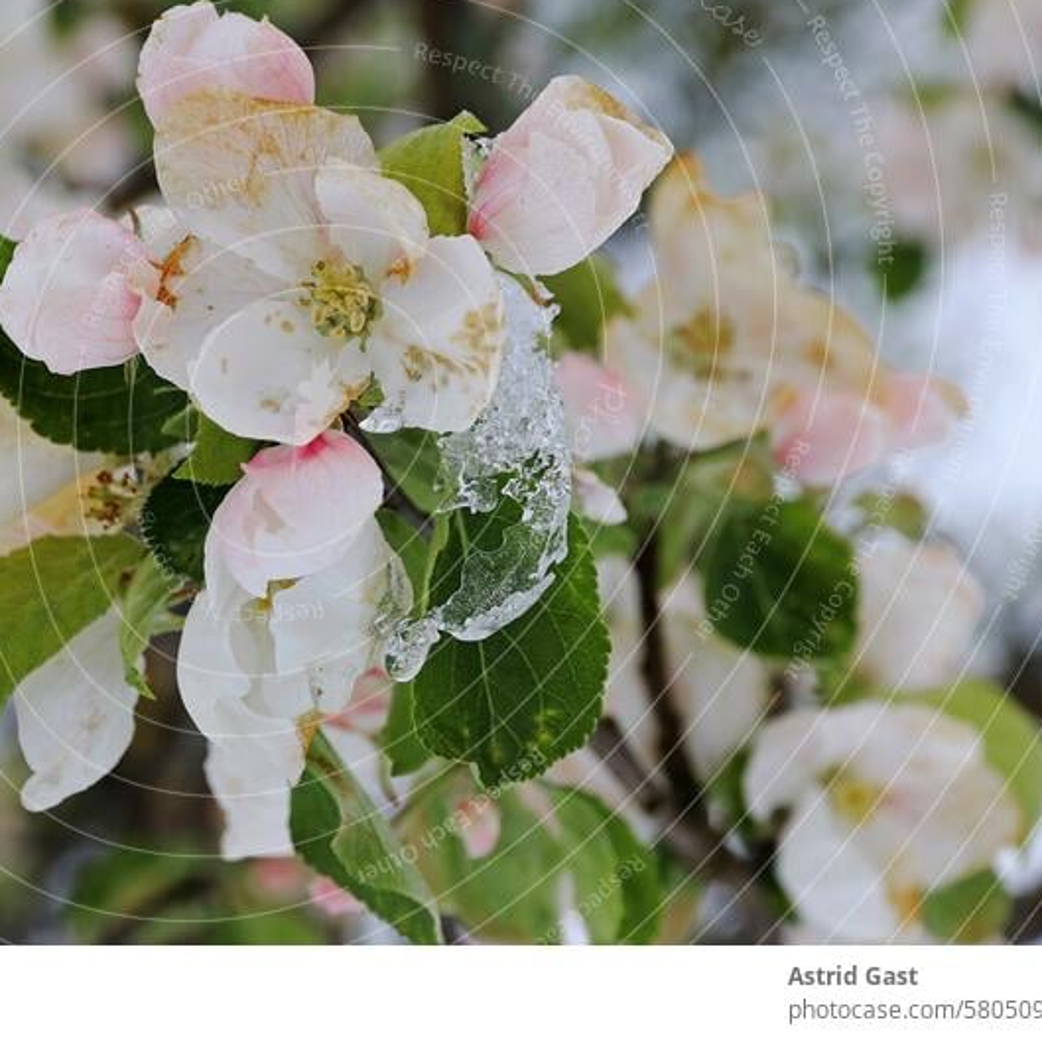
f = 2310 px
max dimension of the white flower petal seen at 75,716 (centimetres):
2.6
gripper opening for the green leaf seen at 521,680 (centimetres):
2.9
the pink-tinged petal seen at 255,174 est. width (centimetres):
1.9
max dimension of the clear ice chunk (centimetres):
4.7
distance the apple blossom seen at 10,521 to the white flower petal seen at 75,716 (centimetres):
2.9
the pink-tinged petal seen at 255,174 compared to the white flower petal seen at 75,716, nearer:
pink-tinged petal
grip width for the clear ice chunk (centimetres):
2.4
